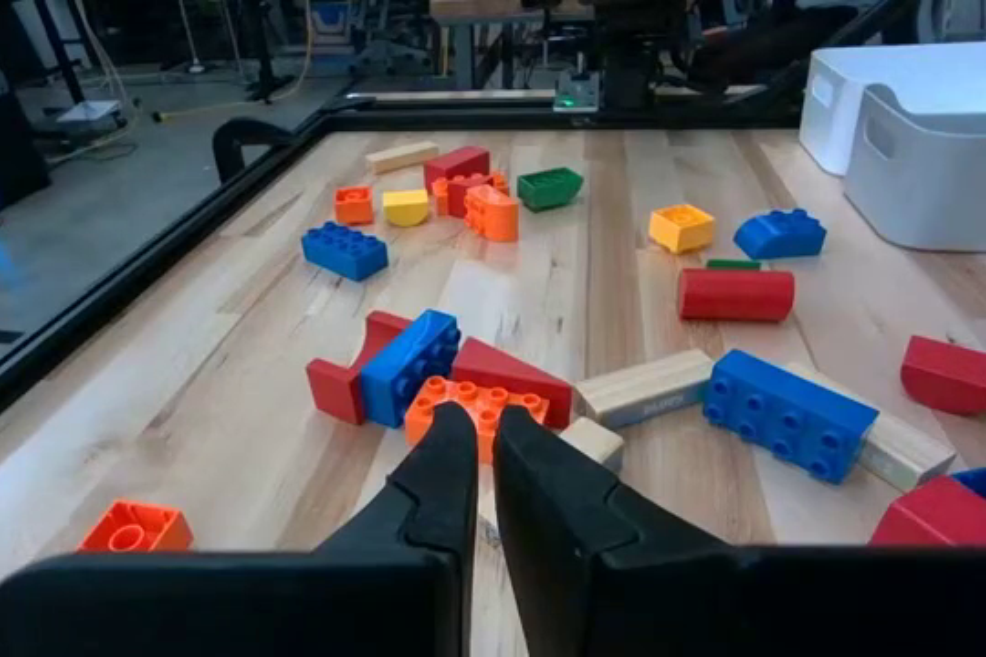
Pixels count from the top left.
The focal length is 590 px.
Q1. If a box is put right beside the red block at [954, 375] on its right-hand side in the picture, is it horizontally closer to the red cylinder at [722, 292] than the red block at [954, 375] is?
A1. no

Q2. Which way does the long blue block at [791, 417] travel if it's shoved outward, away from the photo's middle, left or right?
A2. right

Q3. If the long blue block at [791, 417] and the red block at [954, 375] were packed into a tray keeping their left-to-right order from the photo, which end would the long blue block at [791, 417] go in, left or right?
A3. left

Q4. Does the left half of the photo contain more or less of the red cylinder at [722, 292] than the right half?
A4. less

